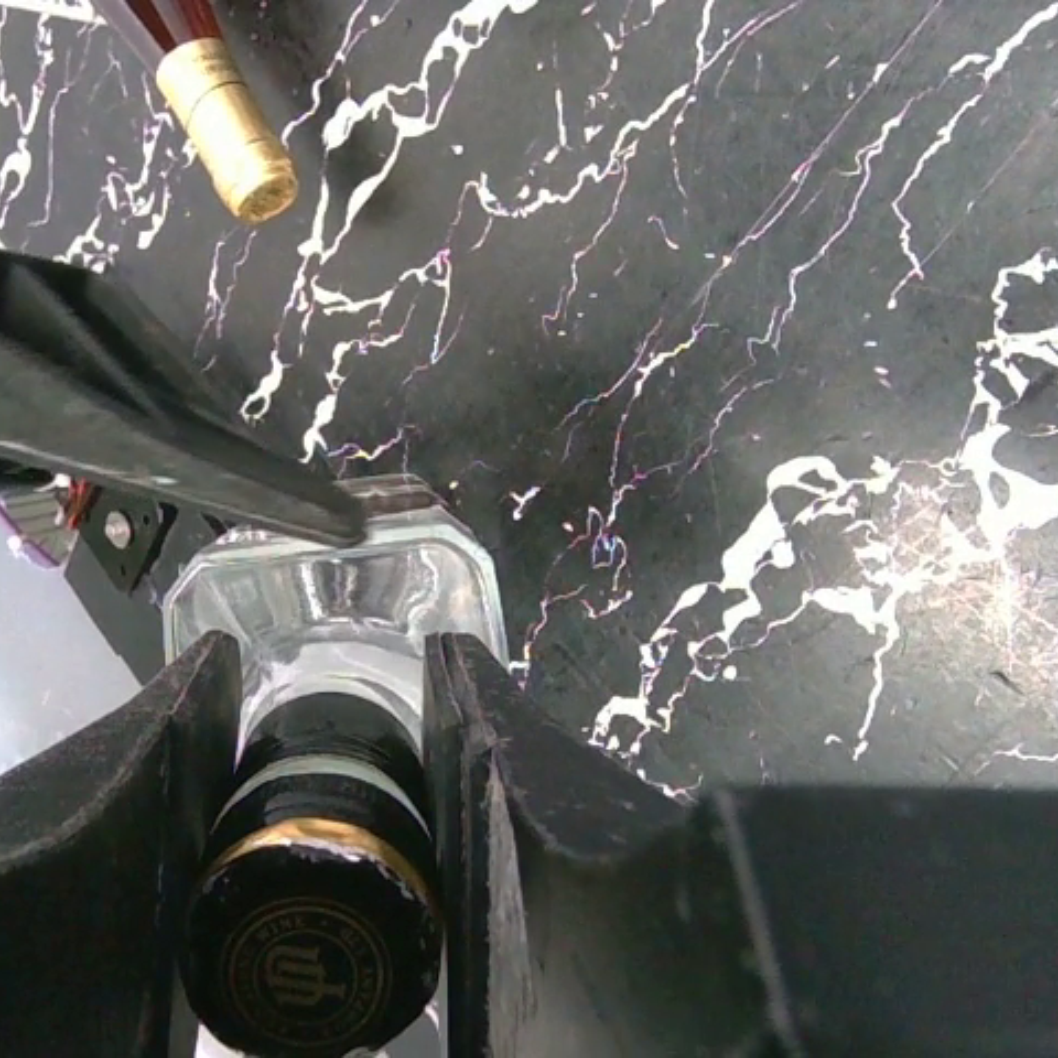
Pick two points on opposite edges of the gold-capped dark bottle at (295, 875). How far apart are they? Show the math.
Physical size ≈ 2.6 cm
Edge pixels: (203, 875), (435, 875)
Size in pixels = 435 − 203 = 232 px
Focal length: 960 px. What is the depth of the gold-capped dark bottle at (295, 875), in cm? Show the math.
Depth = focal length × physical size / size in pixels = 960 × 2.6 / 232 = 10.8 cm
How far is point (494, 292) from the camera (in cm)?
33.6
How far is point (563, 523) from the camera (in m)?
0.336
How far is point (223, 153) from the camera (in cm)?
34.6
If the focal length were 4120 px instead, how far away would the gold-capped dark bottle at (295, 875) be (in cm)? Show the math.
Depth = focal length × physical size / size in pixels = 4120 × 2.6 / 232 = 46.2 cm
